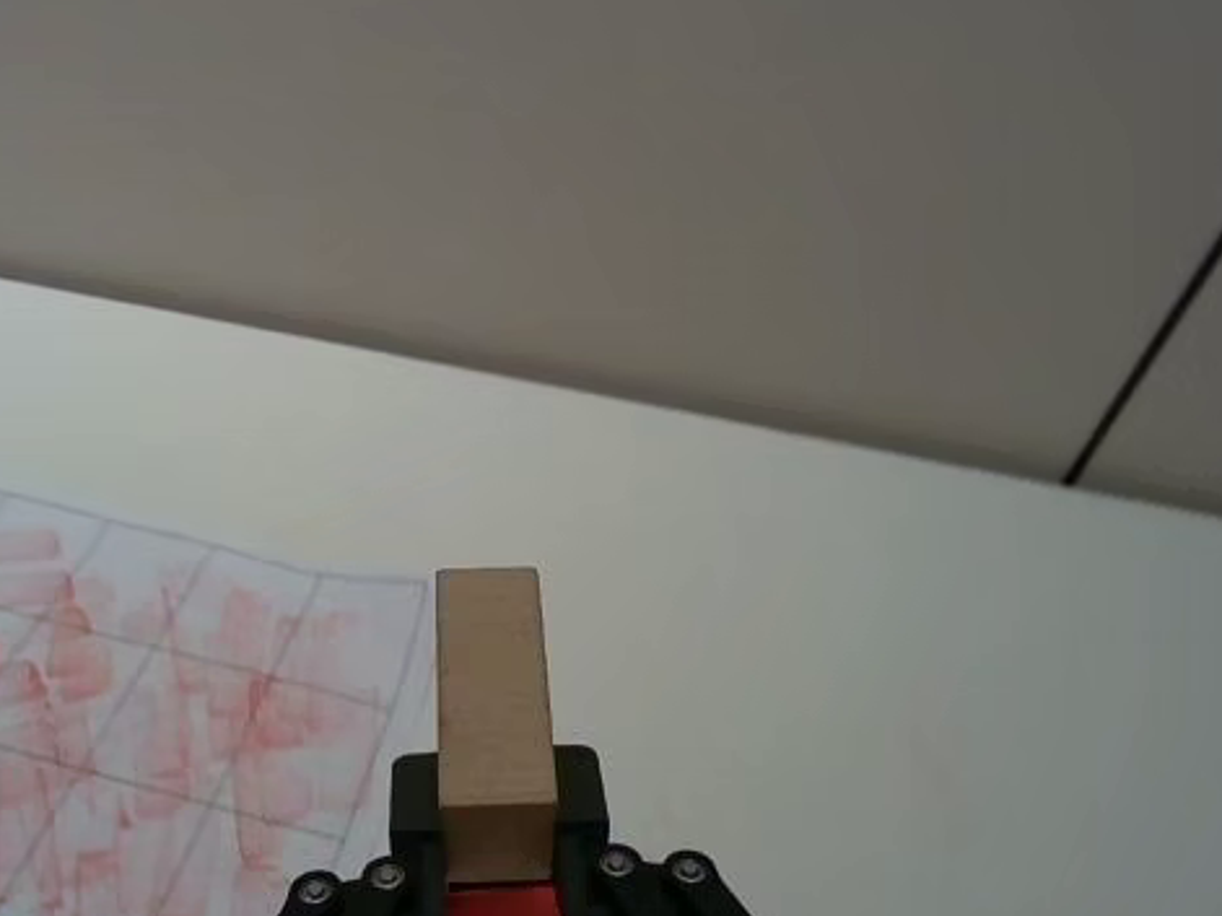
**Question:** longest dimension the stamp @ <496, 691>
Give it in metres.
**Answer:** 0.052 m.

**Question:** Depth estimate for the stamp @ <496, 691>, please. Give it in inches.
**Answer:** About 6.6 in.

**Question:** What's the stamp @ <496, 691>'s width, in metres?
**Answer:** I'd put it at 0.019 m.

